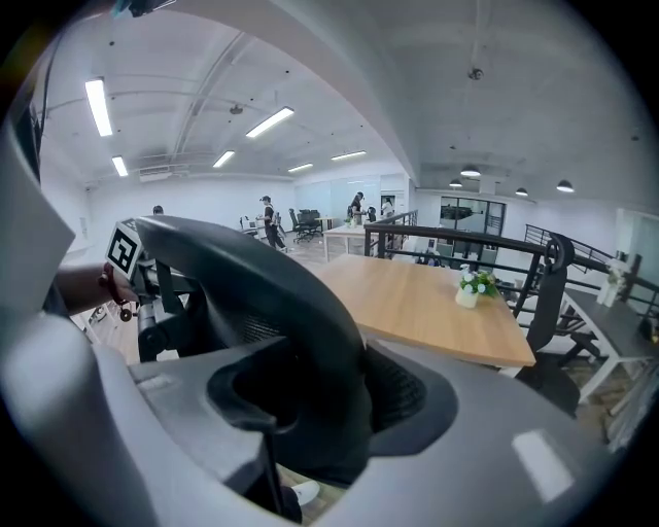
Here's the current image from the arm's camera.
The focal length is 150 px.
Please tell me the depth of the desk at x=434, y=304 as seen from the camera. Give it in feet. 2.2 ft.
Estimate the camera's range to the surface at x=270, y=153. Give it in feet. 16.6 ft.
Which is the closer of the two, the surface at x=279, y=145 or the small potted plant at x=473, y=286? The small potted plant at x=473, y=286.
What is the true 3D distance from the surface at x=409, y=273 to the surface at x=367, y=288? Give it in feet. 1.2 ft.
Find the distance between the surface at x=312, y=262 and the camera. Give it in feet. 11.8 ft.
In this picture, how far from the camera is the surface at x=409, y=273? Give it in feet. 3.3 ft.
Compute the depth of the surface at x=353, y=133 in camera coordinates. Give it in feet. 13.7 ft.
